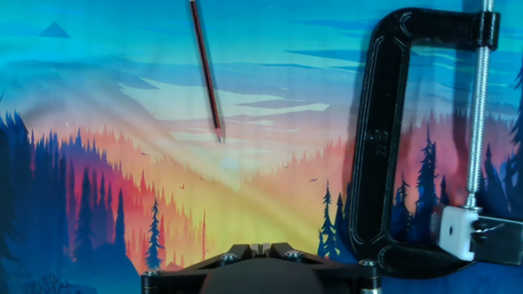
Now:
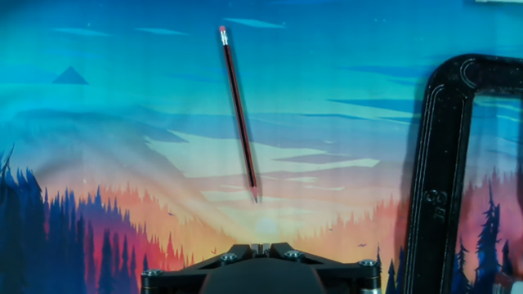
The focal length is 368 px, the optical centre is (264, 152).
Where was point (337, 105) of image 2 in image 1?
[292, 56]
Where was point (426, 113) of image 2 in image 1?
[369, 61]
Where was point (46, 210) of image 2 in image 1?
[32, 150]
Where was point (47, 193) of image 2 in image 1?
[33, 134]
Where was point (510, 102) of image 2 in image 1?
[446, 51]
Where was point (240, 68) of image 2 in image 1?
[206, 22]
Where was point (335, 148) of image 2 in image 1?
[290, 94]
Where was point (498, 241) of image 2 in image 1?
[435, 176]
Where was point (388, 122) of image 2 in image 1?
[337, 71]
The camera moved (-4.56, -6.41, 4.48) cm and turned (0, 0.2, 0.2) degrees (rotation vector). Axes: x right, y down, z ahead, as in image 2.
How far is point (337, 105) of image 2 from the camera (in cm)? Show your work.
Same point in image 1: (292, 56)
Lens distortion: small
With the camera's turn undone = (292, 56) rotated by (0, -0.2, -0.2) degrees = (290, 56)
Disparity in y = 56 - 105 = -49 px
Pixels from centre = 56 - 152 = -96 px
Depth = (focal length × move down - pixels from centre × move ahead) / disparity = (368 × (-6.41) - (-96) × 4.48) / (-49) = (-2358.88 - (-430.08)) / (-49) = -1928.8 / (-49) = 39.4 cm
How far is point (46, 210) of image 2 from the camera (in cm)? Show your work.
Same point in image 1: (32, 150)
Lens distortion: small
With the camera's turn undone = (32, 150) rotated by (0, -0.2, -0.2) degrees = (30, 151)
Disparity in y = 151 - 210 = -59 px
Pixels from centre = 151 - 152 = -1 px
Depth = (focal length × move down - pixels from centre × move ahead) / disparity = (368 × (-6.41) - (-1) × 4.48) / (-59) = (-2358.88 - (-4.48)) / (-59) = -2354.4 / (-59) = 39.9 cm
